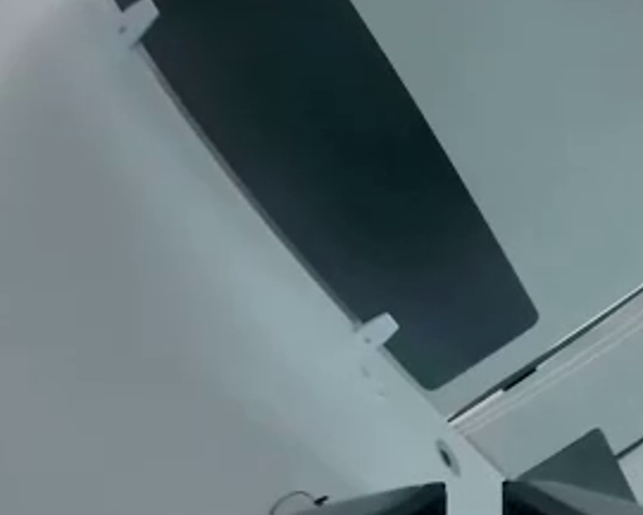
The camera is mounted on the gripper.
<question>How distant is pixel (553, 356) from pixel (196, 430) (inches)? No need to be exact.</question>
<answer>Roughly 39 in</answer>
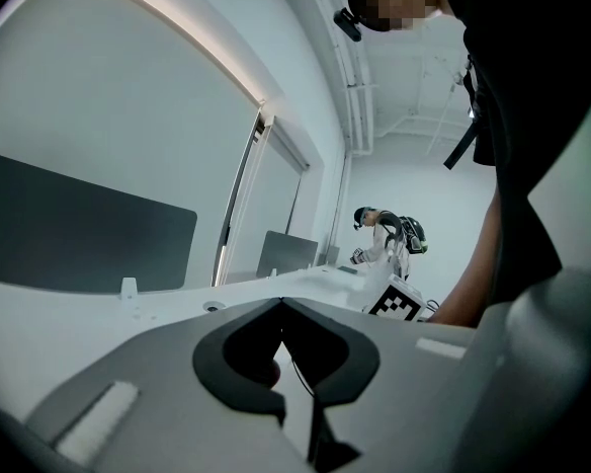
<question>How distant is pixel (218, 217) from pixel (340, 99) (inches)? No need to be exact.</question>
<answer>Roughly 79 in</answer>
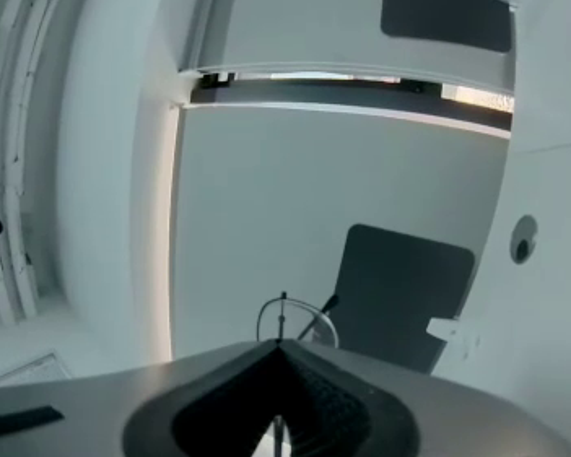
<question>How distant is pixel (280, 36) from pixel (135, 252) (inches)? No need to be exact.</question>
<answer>Roughly 36 in</answer>
